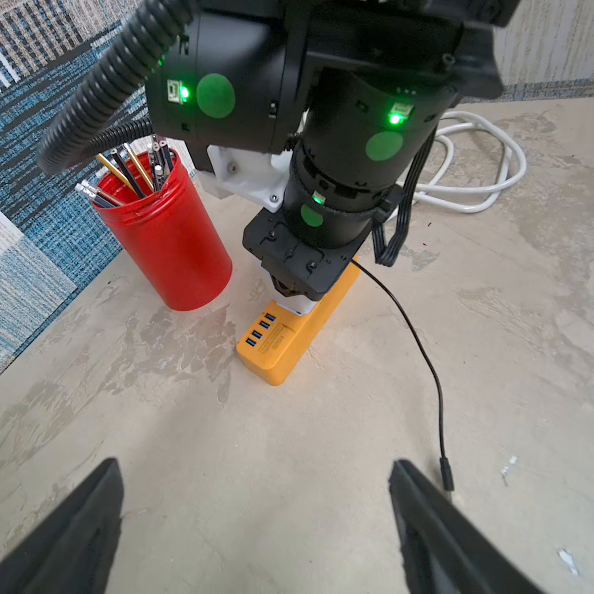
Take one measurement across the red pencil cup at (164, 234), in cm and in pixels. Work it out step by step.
Physical size ≈ 9.4 cm
Edges: (128, 252), (207, 213)
Size in the image = √((207 - 128)² + (252 - 213)²) = 88 px
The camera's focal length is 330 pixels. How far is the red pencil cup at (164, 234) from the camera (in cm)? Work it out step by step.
Depth = focal length × physical size / size in the image = 330 × 9.4 / 88 = 35.2 cm
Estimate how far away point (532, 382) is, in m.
0.252
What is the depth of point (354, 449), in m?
0.262
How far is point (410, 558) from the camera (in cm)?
8.4
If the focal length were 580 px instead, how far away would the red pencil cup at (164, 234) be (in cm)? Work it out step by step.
Depth = focal length × physical size / size in the image = 580 × 9.4 / 88 = 62.0 cm
